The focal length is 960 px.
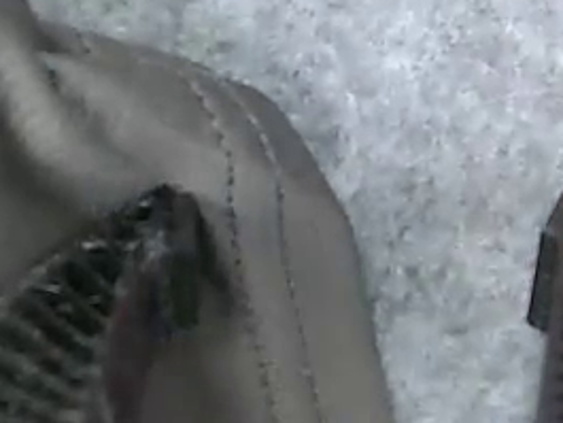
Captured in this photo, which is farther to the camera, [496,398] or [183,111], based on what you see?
[496,398]

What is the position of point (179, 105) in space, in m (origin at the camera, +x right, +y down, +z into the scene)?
(-0.013, -0.013, 0.122)

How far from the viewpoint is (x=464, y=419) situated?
0.467 feet

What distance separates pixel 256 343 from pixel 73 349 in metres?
0.03

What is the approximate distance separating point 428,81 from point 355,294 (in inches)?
1.22

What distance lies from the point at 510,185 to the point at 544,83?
0.01m

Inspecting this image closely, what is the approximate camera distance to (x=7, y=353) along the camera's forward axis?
100 mm

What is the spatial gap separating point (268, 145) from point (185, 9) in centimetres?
2.2

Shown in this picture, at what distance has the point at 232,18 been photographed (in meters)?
0.13

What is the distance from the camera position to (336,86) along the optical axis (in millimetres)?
132

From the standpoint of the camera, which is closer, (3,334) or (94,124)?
(3,334)

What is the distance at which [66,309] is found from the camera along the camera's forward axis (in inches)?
4.19

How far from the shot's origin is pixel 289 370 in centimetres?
13.2

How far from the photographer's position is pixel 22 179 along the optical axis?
0.12 metres

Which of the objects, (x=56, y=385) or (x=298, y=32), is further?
(x=298, y=32)

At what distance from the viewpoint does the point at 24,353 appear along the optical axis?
10.1 centimetres

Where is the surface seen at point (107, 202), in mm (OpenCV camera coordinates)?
(-23, -1, 127)

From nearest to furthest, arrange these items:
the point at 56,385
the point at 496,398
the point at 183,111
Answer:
1. the point at 56,385
2. the point at 183,111
3. the point at 496,398

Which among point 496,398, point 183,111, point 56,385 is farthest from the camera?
point 496,398

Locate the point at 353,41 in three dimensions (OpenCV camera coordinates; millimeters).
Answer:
(10, -23, 131)

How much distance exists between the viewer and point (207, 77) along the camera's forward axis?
0.410 feet
